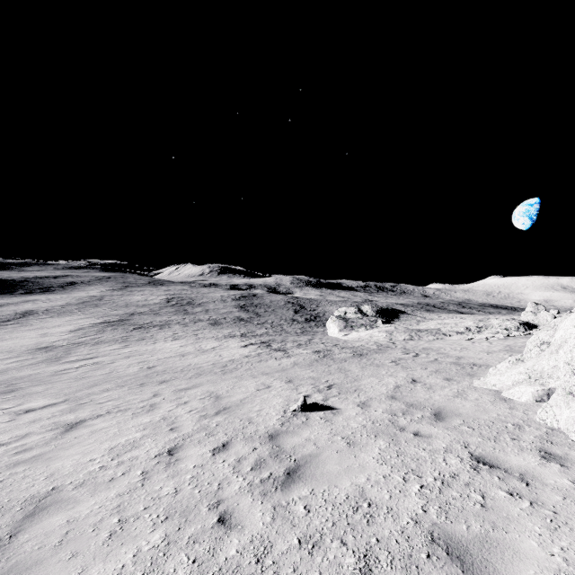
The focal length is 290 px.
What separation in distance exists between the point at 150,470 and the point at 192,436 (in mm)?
1514

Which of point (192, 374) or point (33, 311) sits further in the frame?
point (33, 311)

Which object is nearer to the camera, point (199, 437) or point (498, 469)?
point (498, 469)

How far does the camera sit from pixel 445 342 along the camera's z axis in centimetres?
2430

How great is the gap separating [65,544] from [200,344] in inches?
1059

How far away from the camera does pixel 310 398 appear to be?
926 centimetres

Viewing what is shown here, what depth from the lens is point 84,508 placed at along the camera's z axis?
175 inches

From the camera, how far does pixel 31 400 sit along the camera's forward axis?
11.3m

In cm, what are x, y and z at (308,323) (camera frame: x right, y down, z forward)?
(442, 762, 6019)

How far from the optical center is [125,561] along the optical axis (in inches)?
131

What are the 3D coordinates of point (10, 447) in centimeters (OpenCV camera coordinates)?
(-673, 390, 698)

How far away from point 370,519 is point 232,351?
2077 cm

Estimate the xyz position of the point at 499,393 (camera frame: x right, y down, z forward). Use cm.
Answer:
(600, 301, 812)

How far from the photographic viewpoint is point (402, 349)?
20078 millimetres

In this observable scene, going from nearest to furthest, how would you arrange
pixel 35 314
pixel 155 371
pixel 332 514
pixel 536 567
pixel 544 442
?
1. pixel 536 567
2. pixel 332 514
3. pixel 544 442
4. pixel 155 371
5. pixel 35 314

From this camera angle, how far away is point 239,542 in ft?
11.4

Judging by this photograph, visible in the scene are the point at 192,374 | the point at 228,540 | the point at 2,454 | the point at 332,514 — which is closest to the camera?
the point at 228,540

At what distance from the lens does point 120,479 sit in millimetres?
5191

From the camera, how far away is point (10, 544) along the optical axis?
12.5ft

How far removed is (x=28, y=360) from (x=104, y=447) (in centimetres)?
2500

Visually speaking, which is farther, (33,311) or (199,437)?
(33,311)

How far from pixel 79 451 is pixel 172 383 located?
6.49 metres

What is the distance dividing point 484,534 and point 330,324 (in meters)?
43.6
